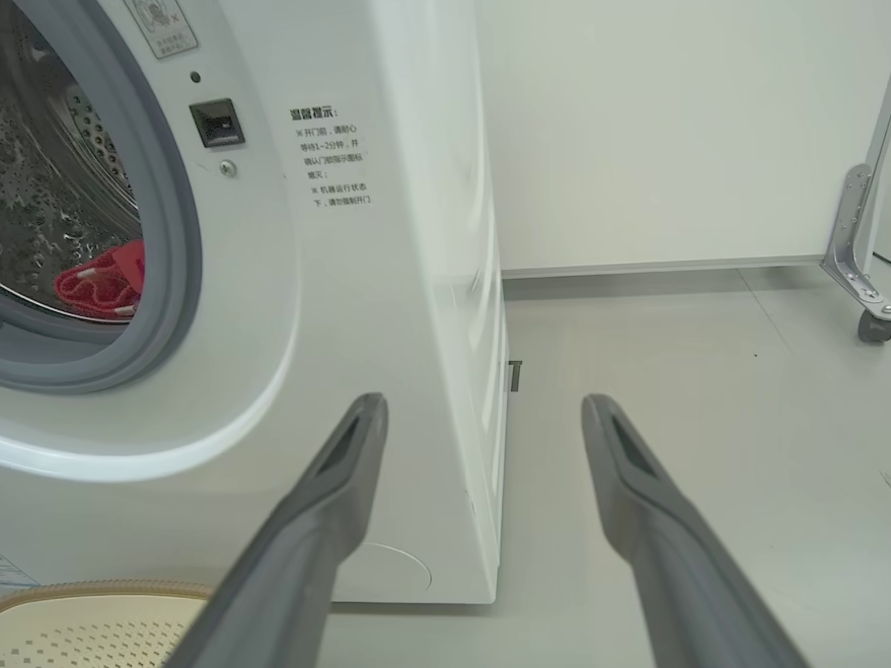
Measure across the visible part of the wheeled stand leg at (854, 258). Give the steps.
Physical size ~ 24.2 cm
Edge pixels: (841, 195), (873, 342)
Size in the image = sqrt((873 - 841)**2 + (342 - 195)**2) = 150 px
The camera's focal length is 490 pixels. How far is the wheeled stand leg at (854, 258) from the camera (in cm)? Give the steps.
Distance = focal length * physical size / size in the image = 490 * 24.2 / 150 = 79.1 cm
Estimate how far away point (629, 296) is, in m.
0.960
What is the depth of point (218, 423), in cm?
36.5
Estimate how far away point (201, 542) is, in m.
0.441
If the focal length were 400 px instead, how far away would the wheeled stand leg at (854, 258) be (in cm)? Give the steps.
Distance = focal length * physical size / size in the image = 400 * 24.2 / 150 = 64.5 cm
